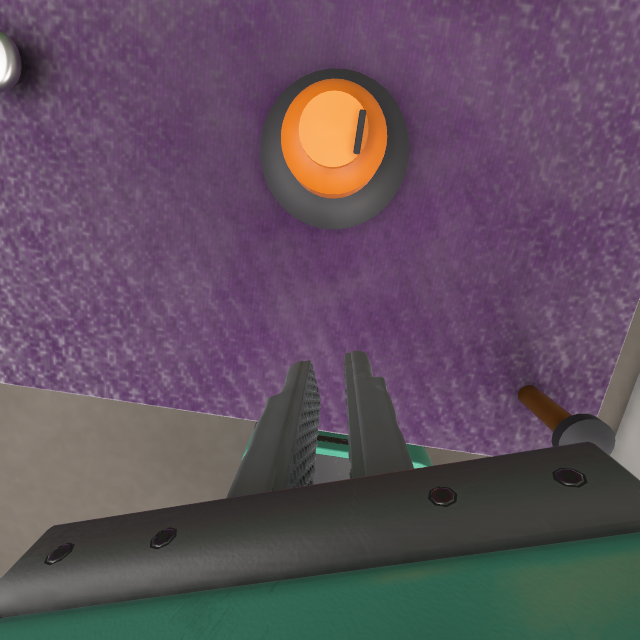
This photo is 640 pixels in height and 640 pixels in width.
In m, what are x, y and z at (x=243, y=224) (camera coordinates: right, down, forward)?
(-0.047, -0.059, 0.224)

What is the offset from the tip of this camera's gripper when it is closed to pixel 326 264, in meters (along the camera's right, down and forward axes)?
(-0.002, -0.064, 0.044)

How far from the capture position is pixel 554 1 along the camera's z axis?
191 millimetres

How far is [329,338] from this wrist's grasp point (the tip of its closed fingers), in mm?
58

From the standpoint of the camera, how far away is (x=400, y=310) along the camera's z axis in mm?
233

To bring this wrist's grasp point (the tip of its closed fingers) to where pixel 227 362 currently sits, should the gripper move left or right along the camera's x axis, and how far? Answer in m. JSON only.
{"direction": "left", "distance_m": 0.068}

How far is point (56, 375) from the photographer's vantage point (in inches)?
9.99

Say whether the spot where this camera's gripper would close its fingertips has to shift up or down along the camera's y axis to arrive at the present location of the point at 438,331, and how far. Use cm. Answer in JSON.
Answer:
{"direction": "up", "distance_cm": 2.2}

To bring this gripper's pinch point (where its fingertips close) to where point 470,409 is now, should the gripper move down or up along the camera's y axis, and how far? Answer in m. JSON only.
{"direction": "down", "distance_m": 0.031}

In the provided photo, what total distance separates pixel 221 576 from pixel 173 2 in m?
0.263

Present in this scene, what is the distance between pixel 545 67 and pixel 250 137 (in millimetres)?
166

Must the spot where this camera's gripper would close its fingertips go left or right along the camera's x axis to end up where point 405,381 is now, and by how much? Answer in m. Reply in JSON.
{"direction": "right", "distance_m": 0.051}

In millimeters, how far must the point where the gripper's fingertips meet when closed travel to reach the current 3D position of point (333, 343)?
58

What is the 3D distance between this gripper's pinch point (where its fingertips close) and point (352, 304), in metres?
0.065

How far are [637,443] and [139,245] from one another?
1.293m

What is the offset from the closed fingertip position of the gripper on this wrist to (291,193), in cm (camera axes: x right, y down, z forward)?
(-2.2, -10.2, 2.6)

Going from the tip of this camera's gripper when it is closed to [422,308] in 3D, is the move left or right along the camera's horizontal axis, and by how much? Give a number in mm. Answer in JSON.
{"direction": "right", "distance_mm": 59}

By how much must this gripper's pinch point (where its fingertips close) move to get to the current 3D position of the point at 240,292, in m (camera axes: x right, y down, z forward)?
(-0.057, -0.047, 0.051)

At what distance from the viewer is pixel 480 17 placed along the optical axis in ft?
0.635

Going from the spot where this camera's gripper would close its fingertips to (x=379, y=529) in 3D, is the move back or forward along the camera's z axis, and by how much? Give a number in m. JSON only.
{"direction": "back", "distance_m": 0.125}
